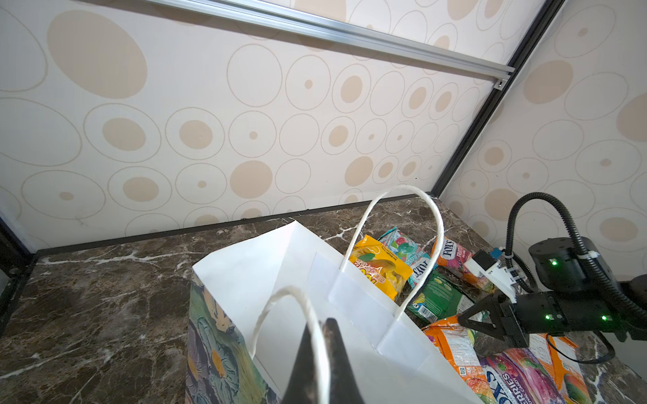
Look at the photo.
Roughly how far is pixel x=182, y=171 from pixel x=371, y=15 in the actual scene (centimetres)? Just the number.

49.0

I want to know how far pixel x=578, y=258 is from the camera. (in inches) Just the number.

12.7

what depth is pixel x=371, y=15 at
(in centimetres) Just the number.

44.9

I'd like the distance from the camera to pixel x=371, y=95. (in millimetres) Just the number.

566

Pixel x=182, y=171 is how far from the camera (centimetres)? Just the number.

48.2

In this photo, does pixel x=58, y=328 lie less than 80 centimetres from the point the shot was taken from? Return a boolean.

true

